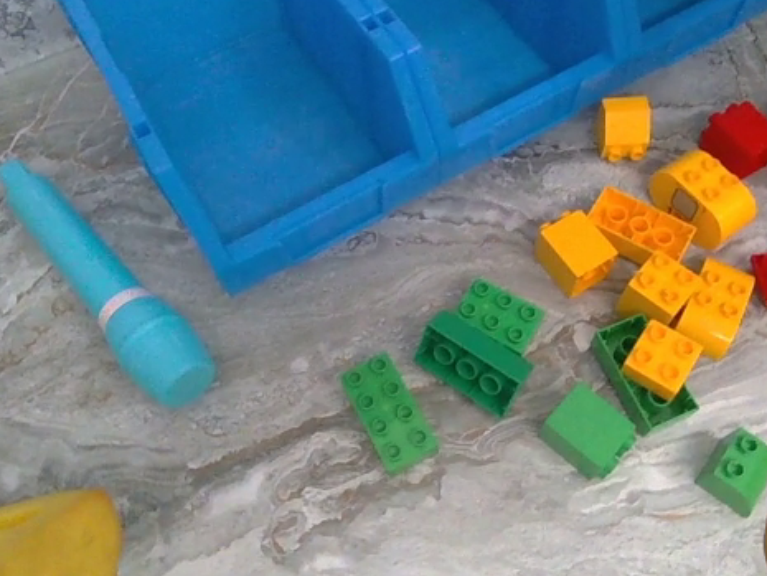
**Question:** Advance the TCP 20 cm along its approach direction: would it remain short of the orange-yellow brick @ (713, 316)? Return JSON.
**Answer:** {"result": true}

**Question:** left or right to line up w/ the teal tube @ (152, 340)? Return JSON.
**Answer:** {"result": "left"}

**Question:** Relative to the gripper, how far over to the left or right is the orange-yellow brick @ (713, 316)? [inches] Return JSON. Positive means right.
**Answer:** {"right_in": 6.5}

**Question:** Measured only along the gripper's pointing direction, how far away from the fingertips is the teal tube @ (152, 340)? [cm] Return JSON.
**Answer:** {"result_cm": 24.1}

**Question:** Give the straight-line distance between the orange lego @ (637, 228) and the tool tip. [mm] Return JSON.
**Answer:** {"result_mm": 364}

